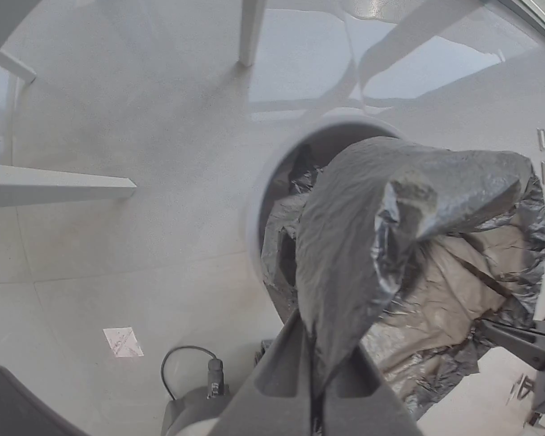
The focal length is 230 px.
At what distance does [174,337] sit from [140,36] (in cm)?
60.1

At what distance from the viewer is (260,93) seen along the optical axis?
0.412 m

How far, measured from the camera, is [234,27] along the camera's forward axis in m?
0.382

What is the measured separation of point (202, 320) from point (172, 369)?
0.143 m

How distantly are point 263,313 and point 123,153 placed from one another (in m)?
0.406

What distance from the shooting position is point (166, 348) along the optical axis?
44.4 cm

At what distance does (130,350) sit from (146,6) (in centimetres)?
71.5

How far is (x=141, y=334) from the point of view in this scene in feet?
1.418

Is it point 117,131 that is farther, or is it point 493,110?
point 493,110

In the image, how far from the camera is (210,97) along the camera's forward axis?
1.303 feet

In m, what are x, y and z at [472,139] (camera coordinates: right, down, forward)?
(0.606, -0.224, 0.522)

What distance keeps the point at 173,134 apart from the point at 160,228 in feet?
0.558

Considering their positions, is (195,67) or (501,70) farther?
(501,70)

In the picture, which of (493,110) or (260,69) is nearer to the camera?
(260,69)

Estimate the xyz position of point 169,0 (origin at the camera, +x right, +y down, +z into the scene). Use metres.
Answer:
(-0.240, -0.443, 0.348)

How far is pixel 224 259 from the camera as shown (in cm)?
44.2

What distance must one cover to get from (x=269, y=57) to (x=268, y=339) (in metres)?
0.585

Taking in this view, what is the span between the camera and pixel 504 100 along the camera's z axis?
53.9 centimetres

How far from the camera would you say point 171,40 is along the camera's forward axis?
366mm

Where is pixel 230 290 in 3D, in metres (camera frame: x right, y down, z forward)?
(-0.082, 0.141, 0.452)

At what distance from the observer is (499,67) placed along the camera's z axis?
520 millimetres
